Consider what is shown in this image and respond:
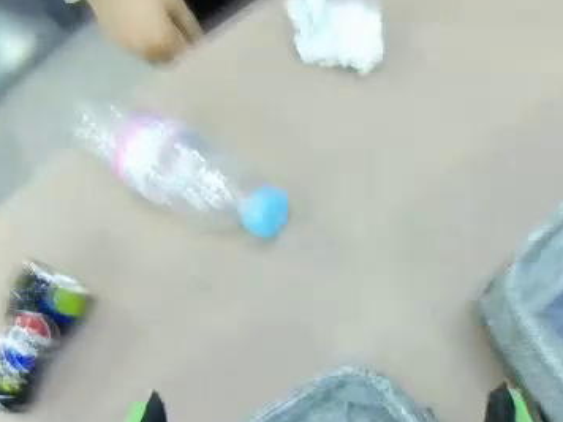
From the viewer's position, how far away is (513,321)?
0.261 meters

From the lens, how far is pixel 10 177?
162.7cm

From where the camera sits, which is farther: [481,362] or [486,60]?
[486,60]

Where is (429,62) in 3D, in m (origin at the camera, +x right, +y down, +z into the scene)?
(0.106, -0.109, 0.400)

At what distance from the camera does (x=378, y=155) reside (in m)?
0.390

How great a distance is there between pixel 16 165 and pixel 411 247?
1.562 meters

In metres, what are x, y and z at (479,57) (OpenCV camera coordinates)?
(0.143, -0.114, 0.392)

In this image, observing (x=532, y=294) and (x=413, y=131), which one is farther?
(x=413, y=131)

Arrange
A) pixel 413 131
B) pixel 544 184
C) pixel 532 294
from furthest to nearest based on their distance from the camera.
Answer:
pixel 413 131, pixel 544 184, pixel 532 294

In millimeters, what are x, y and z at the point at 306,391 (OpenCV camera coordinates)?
(12, 90, 279)

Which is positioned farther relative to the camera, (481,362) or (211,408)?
(211,408)

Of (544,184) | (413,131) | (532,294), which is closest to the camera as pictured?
(532,294)

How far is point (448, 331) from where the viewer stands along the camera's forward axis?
34.6 cm

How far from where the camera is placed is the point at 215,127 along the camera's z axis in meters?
0.426

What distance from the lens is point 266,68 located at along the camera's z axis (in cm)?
42.9

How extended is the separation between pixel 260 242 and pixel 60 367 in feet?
0.592

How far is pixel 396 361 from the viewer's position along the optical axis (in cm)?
34.9

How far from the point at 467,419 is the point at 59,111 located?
63.01 inches

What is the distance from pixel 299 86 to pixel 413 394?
0.760ft

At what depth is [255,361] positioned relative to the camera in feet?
1.214

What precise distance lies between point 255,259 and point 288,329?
5.3cm

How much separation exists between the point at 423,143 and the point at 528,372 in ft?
0.572

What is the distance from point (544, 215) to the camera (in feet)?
1.152
